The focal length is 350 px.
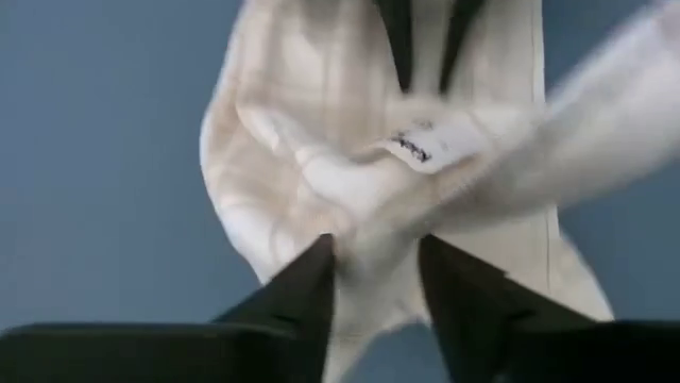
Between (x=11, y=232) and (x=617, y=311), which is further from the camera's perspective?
(x=11, y=232)

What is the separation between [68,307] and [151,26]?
0.224 meters

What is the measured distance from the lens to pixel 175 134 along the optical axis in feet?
0.828

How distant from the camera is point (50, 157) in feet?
0.895

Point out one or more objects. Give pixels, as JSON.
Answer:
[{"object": "small printed label", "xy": [425, 150]}]

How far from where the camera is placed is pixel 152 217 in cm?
24.5

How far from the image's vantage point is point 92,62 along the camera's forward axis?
0.280m

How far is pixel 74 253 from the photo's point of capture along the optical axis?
25.3cm

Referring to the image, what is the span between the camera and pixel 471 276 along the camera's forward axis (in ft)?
0.245

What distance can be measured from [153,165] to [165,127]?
0.098 ft

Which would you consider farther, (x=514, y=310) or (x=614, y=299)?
(x=614, y=299)

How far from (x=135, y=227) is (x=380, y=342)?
0.188 meters

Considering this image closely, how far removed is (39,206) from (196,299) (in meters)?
0.158

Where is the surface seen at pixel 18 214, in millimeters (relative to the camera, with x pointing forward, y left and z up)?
(270, 257, -15)

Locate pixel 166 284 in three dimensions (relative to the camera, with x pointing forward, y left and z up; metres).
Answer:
(0.233, 0.121, -0.061)

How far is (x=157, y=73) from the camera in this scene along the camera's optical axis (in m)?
0.265

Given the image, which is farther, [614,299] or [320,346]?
[614,299]

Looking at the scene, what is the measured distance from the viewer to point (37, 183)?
0.890 ft
